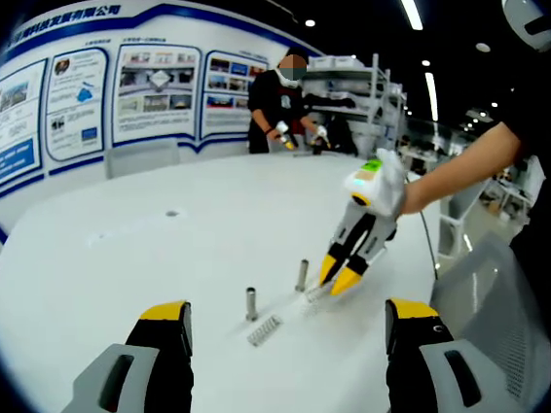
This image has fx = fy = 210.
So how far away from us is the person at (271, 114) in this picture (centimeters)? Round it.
Close to 143 cm.
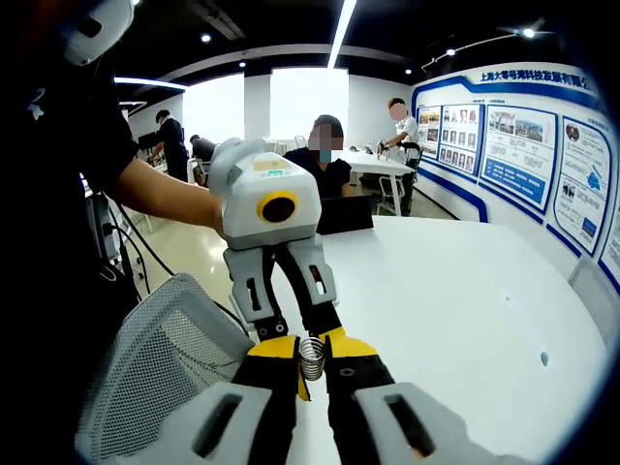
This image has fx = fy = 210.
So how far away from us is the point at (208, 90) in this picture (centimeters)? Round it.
Close to 350 cm.
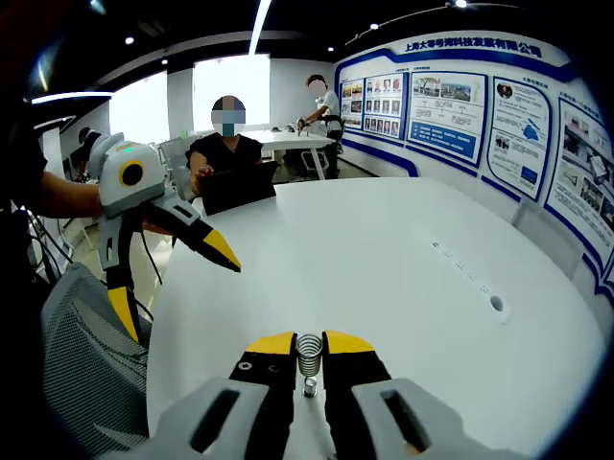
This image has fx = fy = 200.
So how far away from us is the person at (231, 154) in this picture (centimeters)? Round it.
Close to 91 cm.
